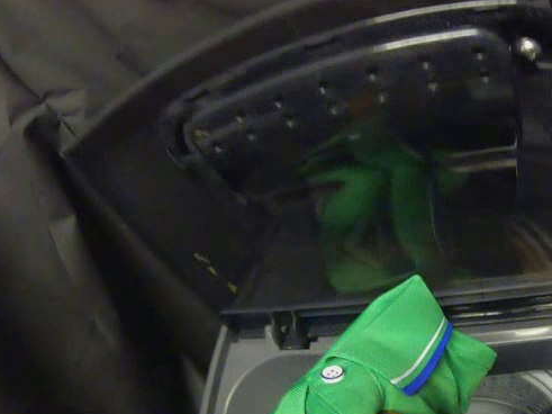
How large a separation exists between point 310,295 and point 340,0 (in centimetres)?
39.9

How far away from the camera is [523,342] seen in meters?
0.190

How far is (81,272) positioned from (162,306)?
0.755 feet

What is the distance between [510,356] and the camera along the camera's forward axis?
0.205 metres

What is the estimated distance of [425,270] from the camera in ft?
0.717

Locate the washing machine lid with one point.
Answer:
(422, 136)

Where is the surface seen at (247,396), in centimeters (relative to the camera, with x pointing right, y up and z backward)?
(-3.4, -18.8, -28.0)

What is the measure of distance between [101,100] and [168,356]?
0.610 metres

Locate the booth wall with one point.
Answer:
(6, 226)

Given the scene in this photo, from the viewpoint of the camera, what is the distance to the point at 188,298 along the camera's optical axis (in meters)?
0.819

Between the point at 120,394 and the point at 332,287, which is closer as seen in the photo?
the point at 332,287

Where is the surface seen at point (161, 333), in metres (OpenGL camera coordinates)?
(-0.267, -0.299, -0.725)

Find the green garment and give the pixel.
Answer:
(388,361)

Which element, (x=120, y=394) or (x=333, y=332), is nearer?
(x=333, y=332)

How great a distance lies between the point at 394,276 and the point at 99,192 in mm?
612

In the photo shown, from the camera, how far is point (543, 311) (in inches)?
7.70

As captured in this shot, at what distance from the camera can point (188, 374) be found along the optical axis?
75.5cm

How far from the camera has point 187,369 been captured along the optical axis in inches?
29.77

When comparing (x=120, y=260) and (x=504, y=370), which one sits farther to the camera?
(x=120, y=260)

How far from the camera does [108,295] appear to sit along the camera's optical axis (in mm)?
626
